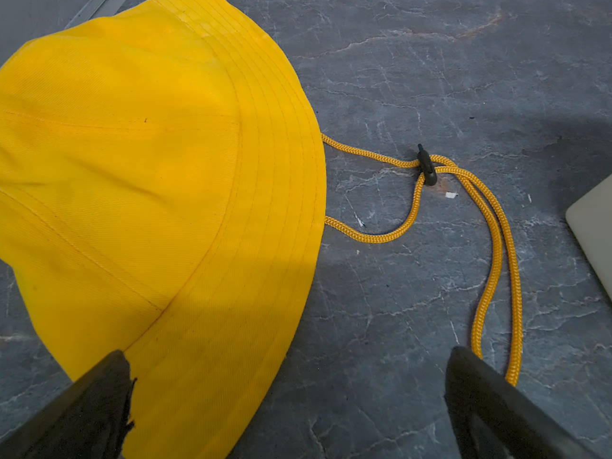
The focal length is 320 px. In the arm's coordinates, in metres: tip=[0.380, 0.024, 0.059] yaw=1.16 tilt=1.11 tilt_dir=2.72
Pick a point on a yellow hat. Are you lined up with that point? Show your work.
Yellow hat: pixel (141, 171)
Spot straight below the gripper: (284, 393)
Gap right in the image: about -0.073 m
Gap up in the image: about 0.088 m
Image right, in the arm's axes = (cos(yaw), sin(yaw)) = (cos(1.16), sin(1.16)) = (0.399, 0.917)
Image up, in the arm's axes = (-sin(yaw), cos(yaw)) = (-0.917, 0.399)
Move = gap right * image right + gap up * image up = -0.073 * (0.399, 0.917) + 0.088 * (-0.917, 0.399) = (-0.110, -0.032) m
Target = tip + move = (0.380, 0.024) + (-0.110, -0.032) = (0.270, -0.008) m
Length of the move = sqrt((-0.110)^2 + (-0.032)^2) = 0.115 m
Lined up (within 0.02 m)? 0.115 >= 0.02, so no
